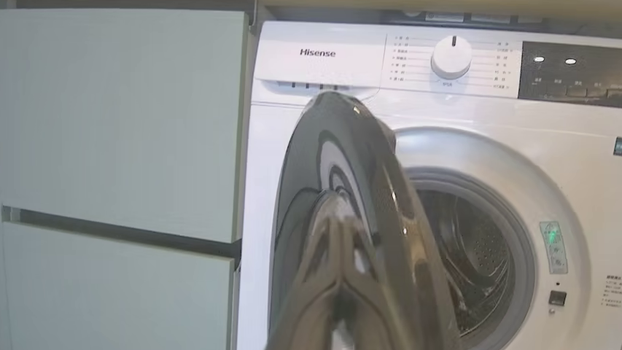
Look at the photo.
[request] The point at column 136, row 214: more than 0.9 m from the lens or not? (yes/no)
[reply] no
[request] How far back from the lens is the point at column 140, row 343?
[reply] about 0.712 m
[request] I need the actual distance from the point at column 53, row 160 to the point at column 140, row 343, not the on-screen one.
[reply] about 0.383 m
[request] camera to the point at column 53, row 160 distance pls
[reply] about 0.721 m
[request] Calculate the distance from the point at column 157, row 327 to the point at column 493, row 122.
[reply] about 0.683 m
